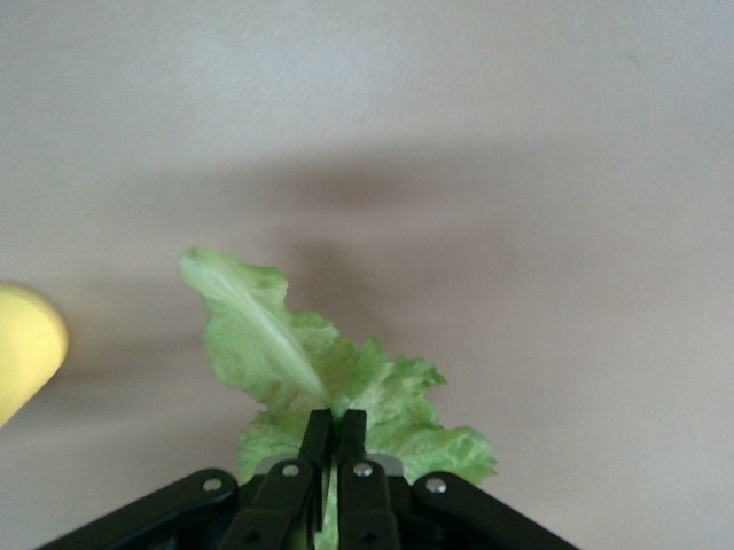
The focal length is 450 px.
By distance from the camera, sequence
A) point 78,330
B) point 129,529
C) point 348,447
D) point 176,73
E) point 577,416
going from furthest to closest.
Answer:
point 577,416 > point 78,330 > point 176,73 > point 348,447 > point 129,529

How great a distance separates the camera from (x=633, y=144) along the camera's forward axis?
9.62 inches

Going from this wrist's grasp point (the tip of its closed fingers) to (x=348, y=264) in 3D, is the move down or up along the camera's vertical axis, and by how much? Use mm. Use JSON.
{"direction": "up", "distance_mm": 67}

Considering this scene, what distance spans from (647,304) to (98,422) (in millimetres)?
351

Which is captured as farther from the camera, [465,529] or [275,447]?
[275,447]

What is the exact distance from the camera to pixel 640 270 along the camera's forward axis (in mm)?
272

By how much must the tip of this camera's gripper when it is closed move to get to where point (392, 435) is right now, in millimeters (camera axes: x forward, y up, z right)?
(7, -2, 20)

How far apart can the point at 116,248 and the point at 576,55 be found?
260 mm

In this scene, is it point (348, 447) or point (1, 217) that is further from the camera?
point (1, 217)

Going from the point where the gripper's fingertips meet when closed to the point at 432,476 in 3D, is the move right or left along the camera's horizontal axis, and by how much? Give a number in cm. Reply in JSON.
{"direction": "right", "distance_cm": 2.7}

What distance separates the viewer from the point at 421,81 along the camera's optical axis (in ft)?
0.729

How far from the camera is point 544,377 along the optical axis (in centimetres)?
29.2

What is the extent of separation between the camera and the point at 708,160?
25.2 cm

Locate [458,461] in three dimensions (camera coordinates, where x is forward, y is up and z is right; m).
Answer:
(0.175, -0.073, 0.035)

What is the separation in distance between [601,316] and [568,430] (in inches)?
3.45

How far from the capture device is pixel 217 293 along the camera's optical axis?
0.152 metres

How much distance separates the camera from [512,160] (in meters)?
0.241

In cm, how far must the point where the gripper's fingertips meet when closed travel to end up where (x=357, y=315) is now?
10.6

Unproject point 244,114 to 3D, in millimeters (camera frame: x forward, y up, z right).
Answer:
(219, 81, -62)

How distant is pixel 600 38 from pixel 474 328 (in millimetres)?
170

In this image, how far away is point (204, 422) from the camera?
0.908ft

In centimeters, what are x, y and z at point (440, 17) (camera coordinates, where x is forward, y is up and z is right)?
(21.3, 12.6, 3.4)

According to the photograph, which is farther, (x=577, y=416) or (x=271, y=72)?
(x=577, y=416)

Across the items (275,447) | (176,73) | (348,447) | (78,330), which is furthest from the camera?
(78,330)

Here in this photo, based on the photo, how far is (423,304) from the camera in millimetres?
265

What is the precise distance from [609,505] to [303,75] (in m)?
0.372

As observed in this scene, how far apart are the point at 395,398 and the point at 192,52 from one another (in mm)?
183
